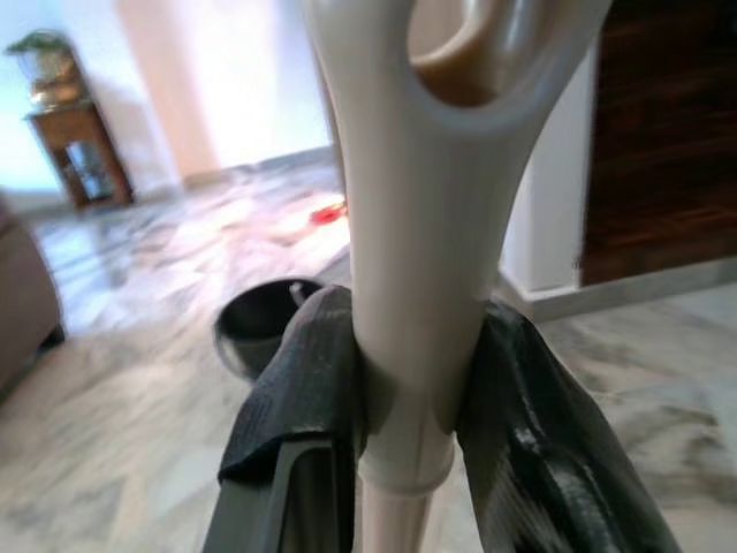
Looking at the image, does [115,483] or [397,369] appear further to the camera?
[115,483]

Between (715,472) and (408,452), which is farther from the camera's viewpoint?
(715,472)

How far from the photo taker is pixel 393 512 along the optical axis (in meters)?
0.11

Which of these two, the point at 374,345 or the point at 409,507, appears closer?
the point at 374,345

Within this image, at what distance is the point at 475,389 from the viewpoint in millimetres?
76

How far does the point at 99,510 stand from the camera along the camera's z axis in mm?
1014

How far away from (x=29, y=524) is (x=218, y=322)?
0.58 m

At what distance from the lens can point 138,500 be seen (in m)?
1.02

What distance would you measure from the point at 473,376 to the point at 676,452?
1077 mm

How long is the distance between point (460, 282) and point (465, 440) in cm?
3.1

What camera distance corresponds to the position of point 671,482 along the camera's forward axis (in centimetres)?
88.1

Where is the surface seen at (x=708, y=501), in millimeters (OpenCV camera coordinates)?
(616, 412, 854)

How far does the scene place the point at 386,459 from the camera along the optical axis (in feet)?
0.30

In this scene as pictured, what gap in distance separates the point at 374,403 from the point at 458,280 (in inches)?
1.14

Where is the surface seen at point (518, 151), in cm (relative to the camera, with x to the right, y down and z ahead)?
(2.0, -1.7, 6.3)

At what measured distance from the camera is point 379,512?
0.358 ft

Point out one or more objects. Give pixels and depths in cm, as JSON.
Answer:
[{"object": "broom handle", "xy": [426, 289], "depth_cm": 6.4}]

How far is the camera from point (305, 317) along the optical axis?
81 mm
